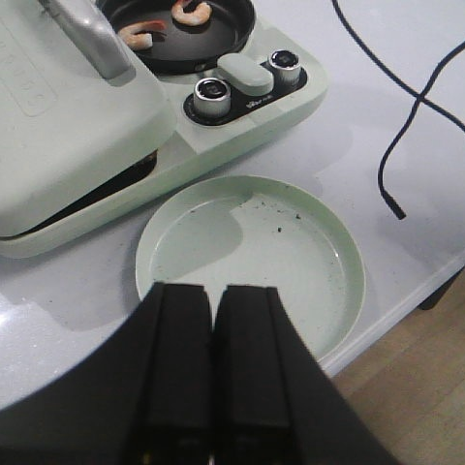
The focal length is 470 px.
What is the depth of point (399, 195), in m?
0.459
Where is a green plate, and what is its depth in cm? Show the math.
Position in the image: (232, 230)
Edges: (151, 218), (364, 292)
Size in the image = √((364 - 151)² + (292 - 218)²) = 225 px
Real size ≈ 18.4 cm
Depth = focal length · real size / size in the image = 470 · 18.4 / 225 = 38.4 cm
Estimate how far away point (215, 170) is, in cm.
46.4
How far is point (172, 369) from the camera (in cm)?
8.2
